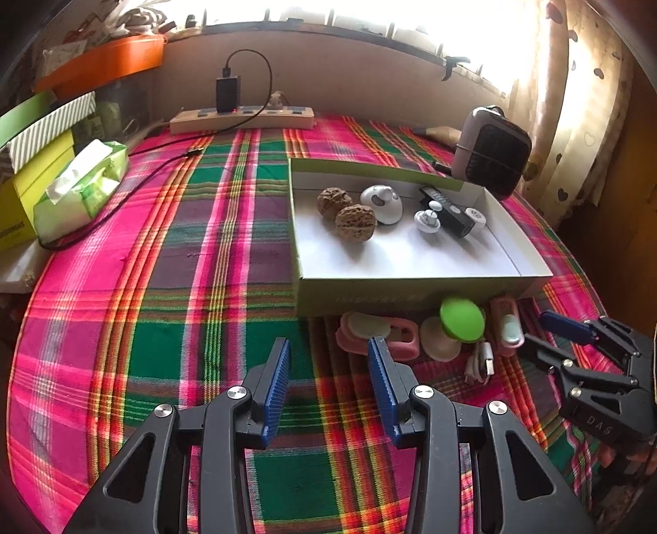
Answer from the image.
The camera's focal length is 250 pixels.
Please report how much more distance separates the camera from the power strip seen at (x=242, y=117) than from the green disc seen at (x=462, y=319). Give it in mm. No need to be exact. Return JSON.
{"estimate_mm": 204}
Please tell me the depth of the white rounded case seen at (x=382, y=203) as seen from the camera. Give it in mm. No need to be exact. Return JSON.
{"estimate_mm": 213}
Work out whether the shallow green-sided box seen at (x=411, y=293) or the small grey heater seen at (x=491, y=152) is the more distant one. Return JSON.
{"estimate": "small grey heater"}
Less than 56 mm between the lens and the pink holder seen at (x=407, y=335)? Return JSON.
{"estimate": false}
Distance of pixel (x=184, y=369) from the lens in mm? No need to be exact. Return JSON.
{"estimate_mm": 117}
Tell me the distance from the viewpoint to pixel (x=159, y=356). Give it in mm. No need to be exact. Return JSON.
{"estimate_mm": 118}
What's the distance to pixel (x=540, y=337) from the camera position in mm? No need to be exact. Return JSON.
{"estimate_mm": 171}
